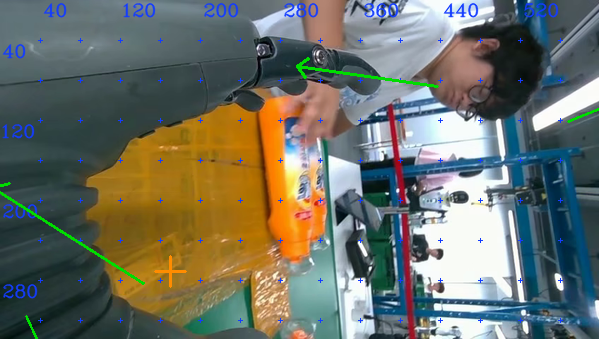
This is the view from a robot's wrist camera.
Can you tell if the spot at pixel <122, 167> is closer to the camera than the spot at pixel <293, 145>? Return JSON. {"answer": true}
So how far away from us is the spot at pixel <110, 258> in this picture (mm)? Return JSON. {"answer_mm": 264}
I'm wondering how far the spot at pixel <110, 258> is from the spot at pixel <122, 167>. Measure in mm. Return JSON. {"answer_mm": 81}
